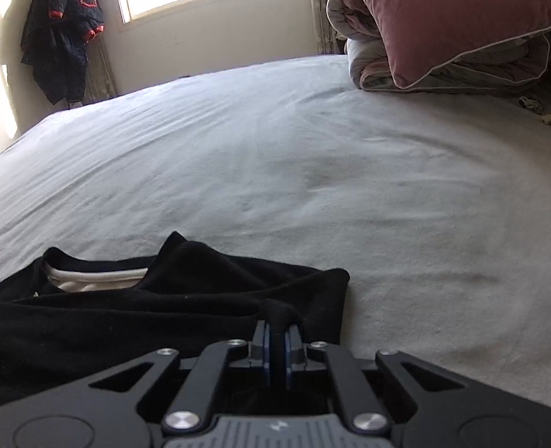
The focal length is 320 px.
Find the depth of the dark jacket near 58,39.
155.0 cm
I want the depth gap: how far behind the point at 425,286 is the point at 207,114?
41.9 cm
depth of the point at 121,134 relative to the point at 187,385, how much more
55.3 cm
